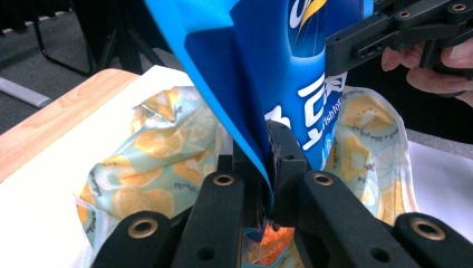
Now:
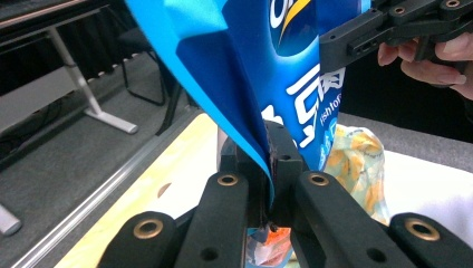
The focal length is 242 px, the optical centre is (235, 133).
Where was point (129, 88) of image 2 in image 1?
[47, 53]
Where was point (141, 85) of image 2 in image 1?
[63, 50]
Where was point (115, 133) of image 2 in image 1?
[18, 107]
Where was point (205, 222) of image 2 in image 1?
on the gripper
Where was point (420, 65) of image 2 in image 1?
moved
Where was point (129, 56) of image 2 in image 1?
[52, 14]
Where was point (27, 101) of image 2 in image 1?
out of view
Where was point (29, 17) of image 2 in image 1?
out of view
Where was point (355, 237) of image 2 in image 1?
on the gripper
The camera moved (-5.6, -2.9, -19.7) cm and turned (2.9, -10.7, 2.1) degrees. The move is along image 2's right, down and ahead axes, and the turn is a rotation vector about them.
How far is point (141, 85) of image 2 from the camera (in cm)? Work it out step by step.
In image 1: (63, 50)
Lens distortion: small
With the camera's turn undone = (63, 50) rotated by (-2.9, 10.7, -2.1) degrees = (123, 76)
Parallax in x = 123 - 141 = -18 px
Pixels from centre = 123 - 235 = -112 px
Depth = (focal length * move right - pixels from centre * move ahead) / parallax = (242 * (-5.6) - (-112) * (-19.7)) / (-18) = (-1355.2 - 2206.4) / (-18) = -3561.6 / (-18) = 197.9 cm
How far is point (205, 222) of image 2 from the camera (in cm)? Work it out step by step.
In image 1: it moves with the camera, so can't triangulate
Depth ≈ 5.8 cm
